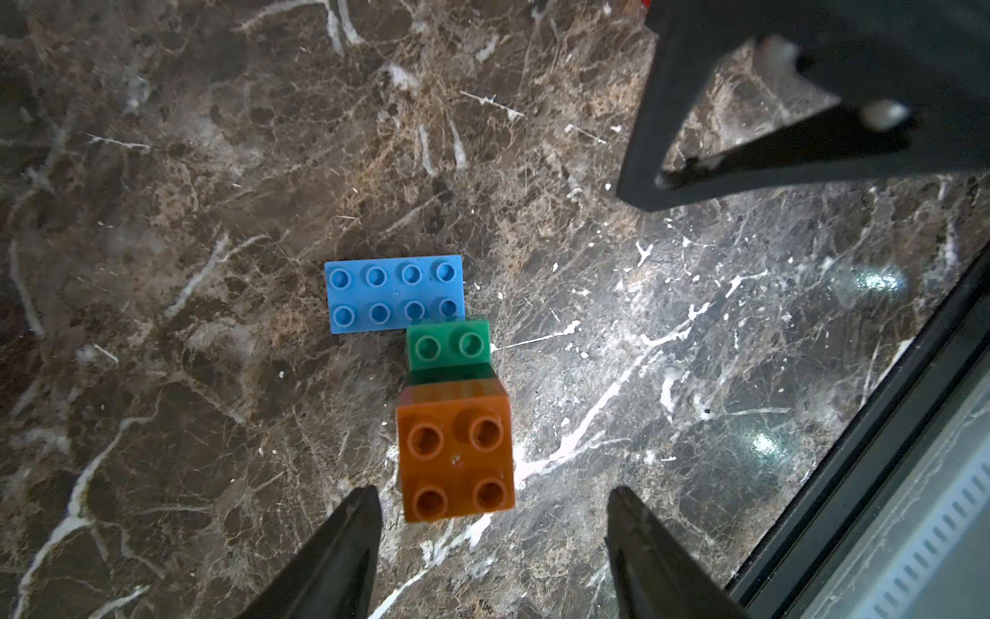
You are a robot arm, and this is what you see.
Tell me: the blue square or the orange square brick, which is nearer the camera? -> the orange square brick
Guess the length of the blue square. -> about 63 millimeters
